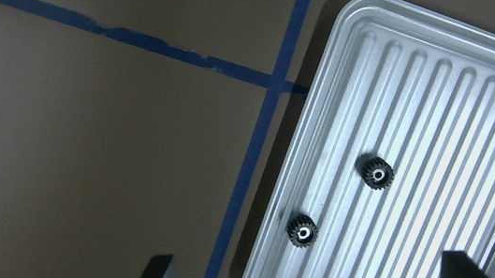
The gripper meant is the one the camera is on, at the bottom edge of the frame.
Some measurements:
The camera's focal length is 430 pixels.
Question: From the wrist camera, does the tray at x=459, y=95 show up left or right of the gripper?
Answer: Right

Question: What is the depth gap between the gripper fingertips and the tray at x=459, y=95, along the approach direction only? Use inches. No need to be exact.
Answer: 7 inches

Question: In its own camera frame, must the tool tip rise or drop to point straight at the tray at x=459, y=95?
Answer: Up

